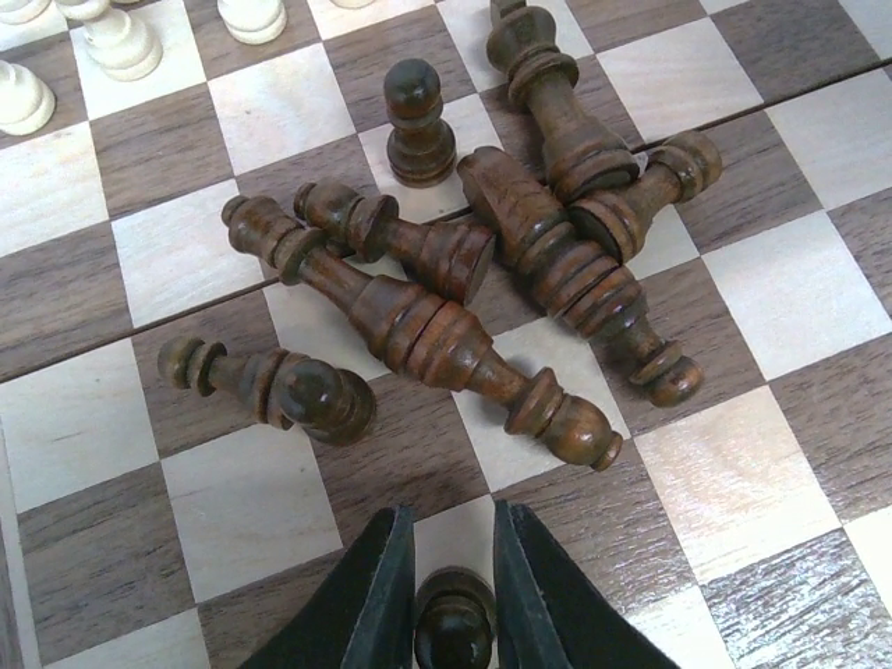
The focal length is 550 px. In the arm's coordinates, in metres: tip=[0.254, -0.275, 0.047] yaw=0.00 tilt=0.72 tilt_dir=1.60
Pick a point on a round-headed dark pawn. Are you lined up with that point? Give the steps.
Round-headed dark pawn: at (423, 138)
Where the gripper would land if lowered straight down: (456, 534)
Offset right in the image ≈ -0.005 m
Offset up in the image ≈ 0.078 m
Image right, in the arm's axes = (cos(yaw), sin(yaw)) = (cos(0.00), sin(0.00)) = (1.000, 0.000)
Image up, in the arm's axes = (-sin(yaw), cos(yaw)) = (0.000, 1.000)
Move = offset right × image right + offset up × image up = -0.005 × (1.000, 0.000) + 0.078 × (0.000, 1.000) = (-0.005, 0.078) m
New position = tip + move = (0.254, -0.275) + (-0.005, 0.078) = (0.249, -0.197) m
Length of the move = √((-0.005)² + 0.078²) = 0.078 m
Lined up (within 0.02 m)? 0.078 ≥ 0.02, so no
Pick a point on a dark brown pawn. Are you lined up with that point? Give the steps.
Dark brown pawn: at (286, 389)
Where the gripper would land if lowered straight down: (456, 534)
Offset right in the image ≈ -0.027 m
Offset up in the image ≈ 0.024 m
Image right, in the arm's axes = (cos(yaw), sin(yaw)) = (cos(0.00), sin(0.00)) = (1.000, 0.000)
Image up, in the arm's axes = (-sin(yaw), cos(yaw)) = (0.000, 1.000)
Move = offset right × image right + offset up × image up = -0.027 × (1.000, 0.000) + 0.024 × (0.000, 1.000) = (-0.027, 0.024) m
New position = tip + move = (0.254, -0.275) + (-0.027, 0.024) = (0.227, -0.251) m
Length of the move = √((-0.027)² + 0.024²) = 0.036 m
Lined up (within 0.02 m)? 0.036 ≥ 0.02, so no
